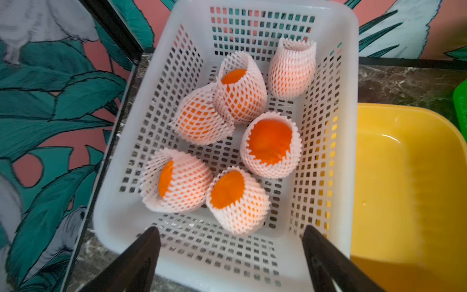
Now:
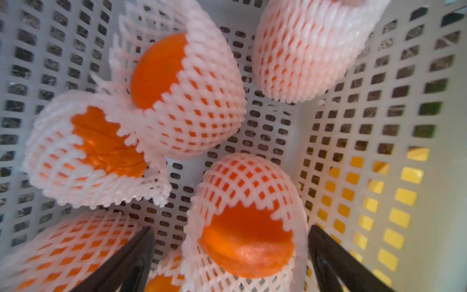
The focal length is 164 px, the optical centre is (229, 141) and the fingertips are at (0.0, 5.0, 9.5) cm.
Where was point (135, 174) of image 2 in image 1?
[222, 116]
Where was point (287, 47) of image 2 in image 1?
[281, 68]
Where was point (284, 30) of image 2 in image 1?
[279, 63]
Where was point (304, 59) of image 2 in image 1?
[288, 71]
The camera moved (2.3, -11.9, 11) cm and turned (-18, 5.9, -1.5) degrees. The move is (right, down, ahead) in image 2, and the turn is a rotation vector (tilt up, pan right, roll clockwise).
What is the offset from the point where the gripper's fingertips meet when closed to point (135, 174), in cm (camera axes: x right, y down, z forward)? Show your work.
Same point in image 1: (222, 116)
Lens distortion: small
Without the rotation = (222, 116) rotated by (18, -5.9, 1.5) degrees = (205, 58)
Disparity in y = 58 - 174 = -116 px
Pixels from centre = 58 - 141 = -83 px
Depth = (focal length × move down - pixels from centre × move ahead) / disparity = (164 × (-11.9) - (-83) × 11) / (-116) = (-1951.6 - (-913)) / (-116) = -1038.6 / (-116) = 9.0 cm
Right of the camera = (x - centre x) × depth / focal length = (135 - 229) × 9.0 / 164 = -5.2 cm
Down from the camera = (y - centre y) × depth / focal length = (174 - 141) × 9.0 / 164 = 1.8 cm
Offset = (right, down, depth) - fingertips = (-5.2, 1.8, 9.0) - (0.0, 5.0, 9.5) = (-5.2, -3.2, -0.5) cm
Between the fingers? no
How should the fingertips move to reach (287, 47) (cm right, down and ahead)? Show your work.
Same point in image 1: (281, 68)
Lens distortion: small, but non-square pixels can throw off triangulation
Depth ≈ 9.3 cm
Right of the camera ≈ 3.3 cm
Down from the camera ≈ -5.0 cm
Offset = (right, down, depth) - fingertips = (3.3, -5.0, 9.3) - (0.0, 5.0, 9.5) = (3.3, -10.0, -0.2) cm
Between the fingers? no
